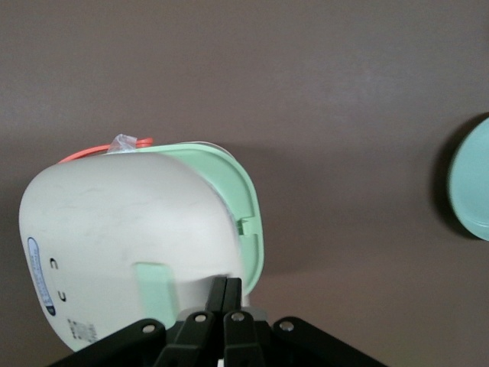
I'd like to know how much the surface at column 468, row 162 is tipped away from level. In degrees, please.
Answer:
11 deg
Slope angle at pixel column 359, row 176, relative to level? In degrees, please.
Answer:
0 deg
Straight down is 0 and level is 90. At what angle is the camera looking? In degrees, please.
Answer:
11 deg
